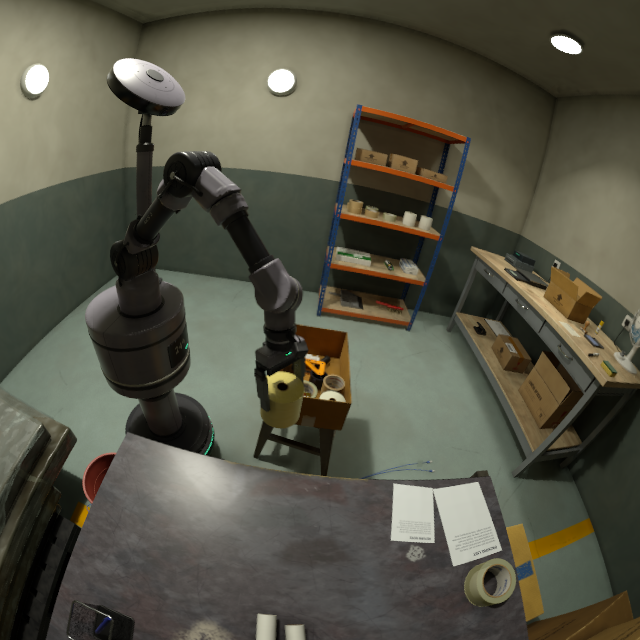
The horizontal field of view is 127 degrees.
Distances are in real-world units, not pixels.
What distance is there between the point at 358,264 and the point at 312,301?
640 millimetres

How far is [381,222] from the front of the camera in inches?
83.42

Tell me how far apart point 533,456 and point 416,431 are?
786mm

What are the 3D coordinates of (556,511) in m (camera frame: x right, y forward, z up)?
(1.520, 1.114, -1.231)

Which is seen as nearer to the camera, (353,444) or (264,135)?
(353,444)

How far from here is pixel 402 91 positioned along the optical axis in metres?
1.873

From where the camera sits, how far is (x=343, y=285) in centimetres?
291.9

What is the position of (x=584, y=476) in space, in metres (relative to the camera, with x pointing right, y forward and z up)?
(1.884, 1.217, -1.115)

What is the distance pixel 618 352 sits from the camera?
1.051 m

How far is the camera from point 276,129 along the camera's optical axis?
2121 millimetres

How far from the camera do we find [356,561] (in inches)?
16.89

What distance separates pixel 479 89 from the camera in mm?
1753

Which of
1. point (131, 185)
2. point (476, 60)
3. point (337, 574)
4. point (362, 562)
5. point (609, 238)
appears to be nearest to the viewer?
point (337, 574)

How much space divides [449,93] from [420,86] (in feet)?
0.907

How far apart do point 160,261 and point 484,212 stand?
3446 millimetres

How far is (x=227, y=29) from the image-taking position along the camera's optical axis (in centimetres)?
154.6

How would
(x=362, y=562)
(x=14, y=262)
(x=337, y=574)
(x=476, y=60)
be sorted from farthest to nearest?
(x=476, y=60) > (x=14, y=262) > (x=362, y=562) > (x=337, y=574)

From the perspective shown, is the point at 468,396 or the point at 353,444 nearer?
the point at 353,444

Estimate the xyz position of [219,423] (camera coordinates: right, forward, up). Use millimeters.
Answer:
(-562, 1480, -579)

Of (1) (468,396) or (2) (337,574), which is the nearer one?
(2) (337,574)

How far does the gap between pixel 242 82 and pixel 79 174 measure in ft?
5.353

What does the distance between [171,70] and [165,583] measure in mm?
3352

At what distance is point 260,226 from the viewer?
2.615 metres
